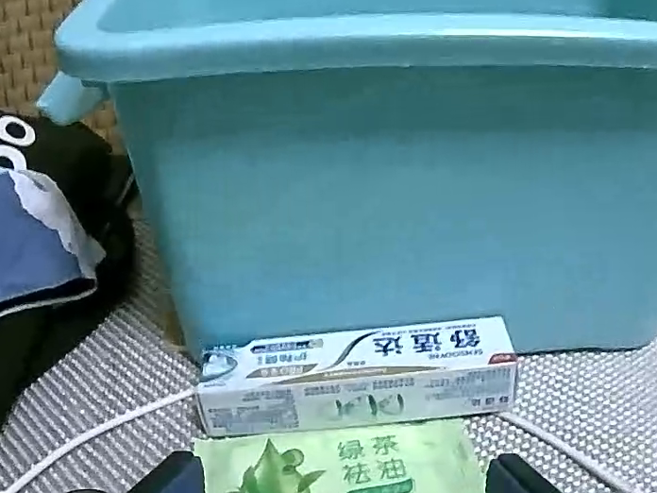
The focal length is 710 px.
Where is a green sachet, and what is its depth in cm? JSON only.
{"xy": [318, 490], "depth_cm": 24.7}
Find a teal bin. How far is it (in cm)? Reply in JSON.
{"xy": [377, 124], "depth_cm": 21.9}
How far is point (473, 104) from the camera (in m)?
0.21
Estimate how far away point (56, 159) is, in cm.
37.5
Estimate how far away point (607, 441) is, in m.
0.26
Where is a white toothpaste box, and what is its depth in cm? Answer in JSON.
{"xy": [329, 380], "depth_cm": 26.1}
